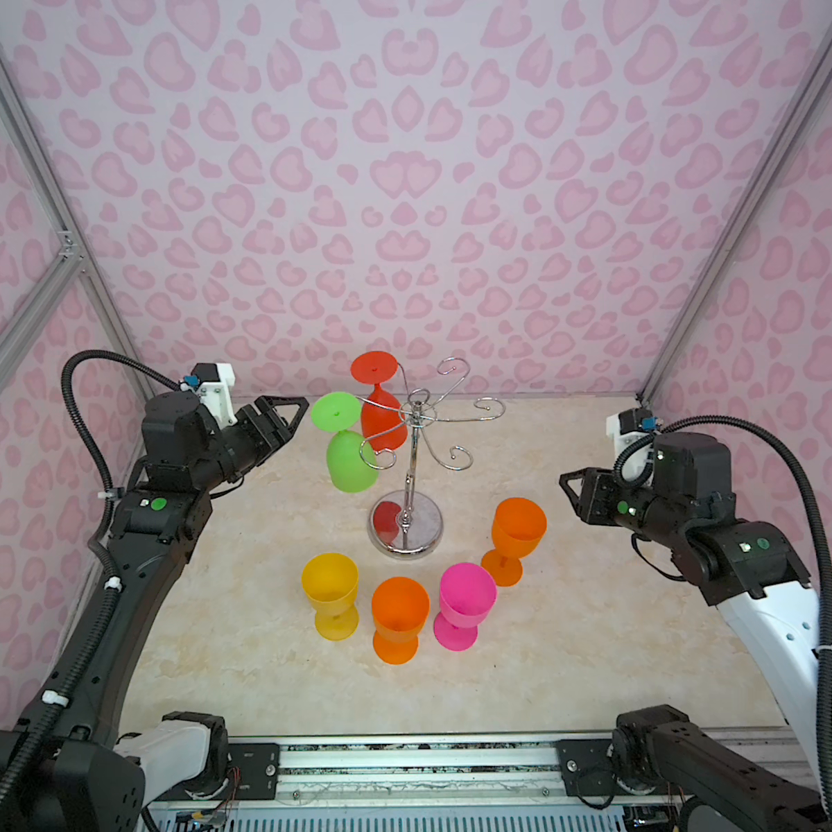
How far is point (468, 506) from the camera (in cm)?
103.9
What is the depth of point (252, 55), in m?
0.762
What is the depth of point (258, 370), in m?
1.203
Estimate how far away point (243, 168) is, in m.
0.873
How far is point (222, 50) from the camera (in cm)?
75.6
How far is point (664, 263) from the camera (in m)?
1.011
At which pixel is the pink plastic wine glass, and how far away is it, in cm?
(466, 593), 80.5 cm
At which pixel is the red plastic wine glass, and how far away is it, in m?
(387, 428), 0.742 m
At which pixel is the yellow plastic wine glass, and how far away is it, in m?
(331, 587), 0.832 m
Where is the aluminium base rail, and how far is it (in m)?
(402, 772), 0.762 m
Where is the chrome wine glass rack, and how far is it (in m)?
(399, 520), 1.005 m
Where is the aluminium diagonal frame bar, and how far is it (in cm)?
(66, 260), 90.6 cm
